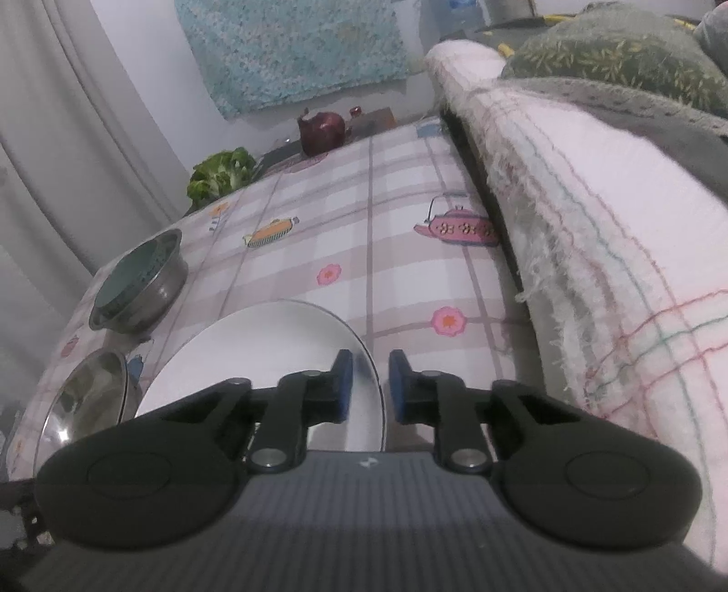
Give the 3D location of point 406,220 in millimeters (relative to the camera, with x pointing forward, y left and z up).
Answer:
(282, -31, 47)

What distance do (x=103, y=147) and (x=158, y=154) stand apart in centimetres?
33.7

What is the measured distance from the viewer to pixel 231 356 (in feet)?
0.655

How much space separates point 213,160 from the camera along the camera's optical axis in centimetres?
67.3

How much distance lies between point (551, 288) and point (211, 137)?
2.186 meters

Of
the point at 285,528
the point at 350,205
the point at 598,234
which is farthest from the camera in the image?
the point at 350,205

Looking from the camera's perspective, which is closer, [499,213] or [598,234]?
[598,234]

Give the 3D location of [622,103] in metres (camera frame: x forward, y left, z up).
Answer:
(0.210, -0.227, 0.155)

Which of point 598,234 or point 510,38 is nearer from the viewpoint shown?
point 598,234

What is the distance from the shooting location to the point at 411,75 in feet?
5.719

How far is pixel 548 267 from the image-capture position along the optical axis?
15.2 cm

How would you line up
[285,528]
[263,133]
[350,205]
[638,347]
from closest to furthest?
1. [285,528]
2. [638,347]
3. [350,205]
4. [263,133]

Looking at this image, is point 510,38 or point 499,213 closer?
point 499,213

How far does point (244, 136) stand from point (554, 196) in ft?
7.461

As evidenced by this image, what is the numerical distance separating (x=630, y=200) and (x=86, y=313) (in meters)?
0.762

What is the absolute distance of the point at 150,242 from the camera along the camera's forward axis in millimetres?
363

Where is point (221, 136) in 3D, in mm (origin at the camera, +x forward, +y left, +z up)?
(1928, 953, 910)

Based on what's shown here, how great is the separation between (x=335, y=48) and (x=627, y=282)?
2037mm

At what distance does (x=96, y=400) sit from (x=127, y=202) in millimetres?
1649

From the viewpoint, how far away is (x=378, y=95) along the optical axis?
1.839 m

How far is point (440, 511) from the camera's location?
0.042 meters

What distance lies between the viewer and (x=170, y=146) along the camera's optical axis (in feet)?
4.926

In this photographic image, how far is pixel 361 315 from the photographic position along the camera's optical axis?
0.222 meters
